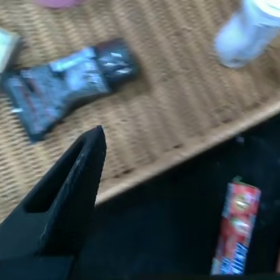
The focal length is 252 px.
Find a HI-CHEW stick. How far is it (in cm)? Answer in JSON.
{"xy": [239, 229], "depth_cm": 26.9}
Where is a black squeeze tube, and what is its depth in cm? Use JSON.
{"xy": [70, 78], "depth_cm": 23.6}
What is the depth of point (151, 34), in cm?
28.4
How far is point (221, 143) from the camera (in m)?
0.29
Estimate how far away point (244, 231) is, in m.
0.27
